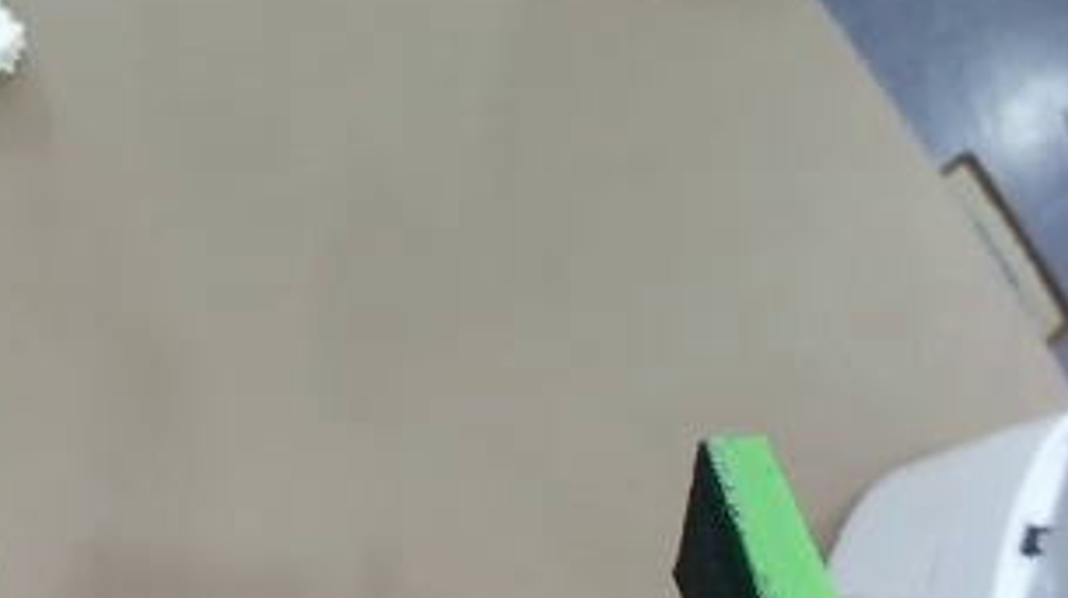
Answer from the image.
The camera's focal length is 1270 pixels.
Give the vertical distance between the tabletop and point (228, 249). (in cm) around 0.0 cm
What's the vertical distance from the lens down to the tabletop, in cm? around 49.9 cm
